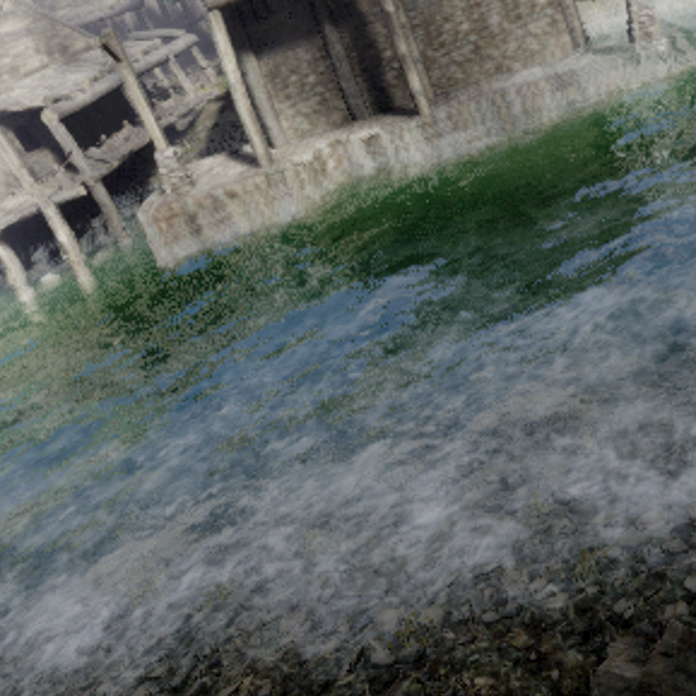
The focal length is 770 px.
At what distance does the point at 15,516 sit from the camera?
1338 centimetres

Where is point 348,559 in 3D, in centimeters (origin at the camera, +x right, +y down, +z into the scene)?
(9, 200, 840)

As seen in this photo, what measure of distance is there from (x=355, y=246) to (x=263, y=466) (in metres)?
7.58

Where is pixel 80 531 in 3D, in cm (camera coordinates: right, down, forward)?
(-351, 232, 1218)

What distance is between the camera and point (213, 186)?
22.0 meters

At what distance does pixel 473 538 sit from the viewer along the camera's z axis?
7794 millimetres

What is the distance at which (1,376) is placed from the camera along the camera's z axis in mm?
20368

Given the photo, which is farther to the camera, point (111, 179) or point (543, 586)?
point (111, 179)

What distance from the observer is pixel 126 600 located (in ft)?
32.1

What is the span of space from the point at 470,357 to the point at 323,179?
11983mm

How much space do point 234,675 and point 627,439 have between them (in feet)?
13.8

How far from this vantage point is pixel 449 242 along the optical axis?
1591cm

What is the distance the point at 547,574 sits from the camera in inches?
268

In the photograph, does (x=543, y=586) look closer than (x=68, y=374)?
Yes

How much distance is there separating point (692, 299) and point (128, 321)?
13.9 meters

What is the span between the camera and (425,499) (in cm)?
878

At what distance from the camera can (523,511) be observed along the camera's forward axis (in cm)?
771

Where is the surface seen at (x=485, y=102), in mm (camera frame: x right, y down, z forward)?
(3692, -6615, 19736)

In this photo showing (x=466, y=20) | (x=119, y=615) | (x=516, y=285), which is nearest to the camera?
(x=119, y=615)

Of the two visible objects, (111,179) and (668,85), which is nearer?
(668,85)

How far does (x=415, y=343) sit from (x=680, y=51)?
40.9 feet

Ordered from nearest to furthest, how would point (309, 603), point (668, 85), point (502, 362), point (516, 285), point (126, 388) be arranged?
point (309, 603) → point (502, 362) → point (516, 285) → point (126, 388) → point (668, 85)

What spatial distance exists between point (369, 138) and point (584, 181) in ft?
25.1
